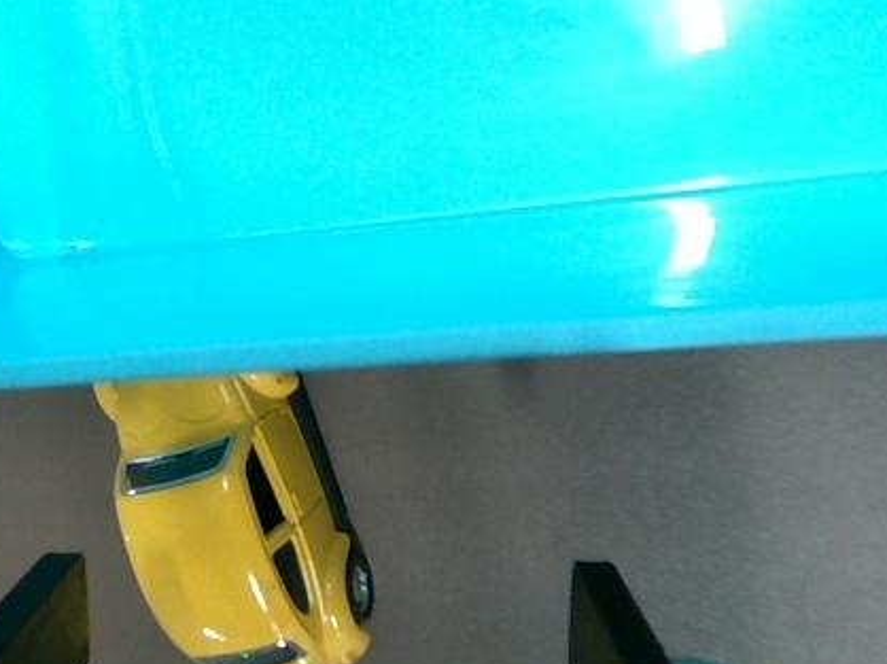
To bring the tool in line with the car @ column 251, row 567, nudge it left.
To bring the tool in line with the teal bin @ column 109, row 75, nudge it left.
Seen from the wrist camera, the teal bin @ column 109, row 75 sits off the gripper axis vertically, at 4.5 in up.
